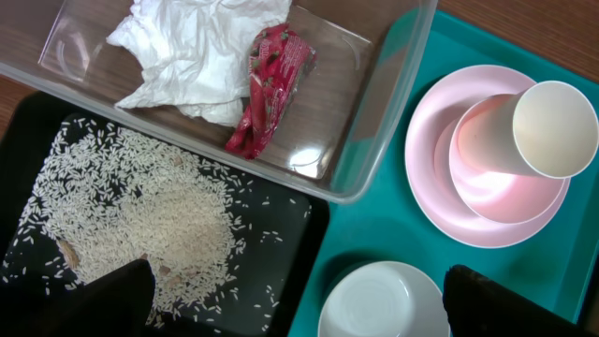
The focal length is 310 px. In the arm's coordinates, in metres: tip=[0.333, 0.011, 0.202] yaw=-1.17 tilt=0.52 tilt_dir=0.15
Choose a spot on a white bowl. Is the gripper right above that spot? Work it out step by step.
White bowl: at (384, 303)
Going straight down, the gripper lands at: (270, 212)
Gap right in the picture ~ 0.117 m
Gap up in the picture ~ -0.093 m
Picture right, in the arm's axes = (cos(yaw), sin(yaw)) = (cos(-1.17), sin(-1.17)) = (0.390, -0.921)
Picture up, in the arm's axes = (-sin(yaw), cos(yaw)) = (0.921, 0.390)
Move = gap right * picture right + gap up * picture up = 0.117 * (0.390, -0.921) + (-0.093) * (0.921, 0.390) = (-0.040, -0.144) m
New position = tip + move = (0.333, 0.011) + (-0.040, -0.144) = (0.293, -0.133) m
Length of the move = sqrt((-0.040)**2 + (-0.144)**2) = 0.149 m
Lined up (within 0.02 m)? 0.149 >= 0.02, so no
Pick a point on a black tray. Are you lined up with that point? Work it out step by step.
Black tray: at (275, 263)
Going straight down, the gripper lands at: (270, 212)
Gap right in the picture ~ 0.006 m
Gap up in the picture ~ -0.050 m
Picture right, in the arm's axes = (cos(yaw), sin(yaw)) = (cos(-1.17), sin(-1.17)) = (0.390, -0.921)
Picture up, in the arm's axes = (-sin(yaw), cos(yaw)) = (0.921, 0.390)
Move = gap right * picture right + gap up * picture up = 0.006 * (0.390, -0.921) + (-0.050) * (0.921, 0.390) = (-0.044, -0.025) m
New position = tip + move = (0.333, 0.011) + (-0.044, -0.025) = (0.289, -0.014) m
Length of the move = sqrt((-0.044)**2 + (-0.025)**2) = 0.051 m
Lined up (within 0.02 m)? 0.051 >= 0.02, so no
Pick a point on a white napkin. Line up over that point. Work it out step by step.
White napkin: at (188, 36)
Going straight down, the gripper lands at: (270, 212)
Gap right in the picture ~ -0.074 m
Gap up in the picture ~ 0.154 m
Picture right, in the arm's axes = (cos(yaw), sin(yaw)) = (cos(-1.17), sin(-1.17)) = (0.390, -0.921)
Picture up, in the arm's axes = (-sin(yaw), cos(yaw)) = (0.921, 0.390)
Move = gap right * picture right + gap up * picture up = -0.074 * (0.390, -0.921) + 0.154 * (0.921, 0.390) = (0.113, 0.128) m
New position = tip + move = (0.333, 0.011) + (0.113, 0.128) = (0.446, 0.139) m
Length of the move = sqrt(0.113**2 + 0.128**2) = 0.171 m
Lined up to begin with (within 0.02 m)? 0.171 >= 0.02, so no
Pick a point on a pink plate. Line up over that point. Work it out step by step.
Pink plate: at (477, 82)
Going straight down, the gripper lands at: (270, 212)
Gap right in the picture ~ 0.219 m
Gap up in the picture ~ 0.137 m
Picture right, in the arm's axes = (cos(yaw), sin(yaw)) = (cos(-1.17), sin(-1.17)) = (0.390, -0.921)
Picture up, in the arm's axes = (-sin(yaw), cos(yaw)) = (0.921, 0.390)
Move = gap right * picture right + gap up * picture up = 0.219 * (0.390, -0.921) + 0.137 * (0.921, 0.390) = (0.212, -0.148) m
New position = tip + move = (0.333, 0.011) + (0.212, -0.148) = (0.545, -0.137) m
Length of the move = sqrt(0.212**2 + (-0.148)**2) = 0.259 m
Lined up to begin with (within 0.02 m)? 0.259 >= 0.02, so no
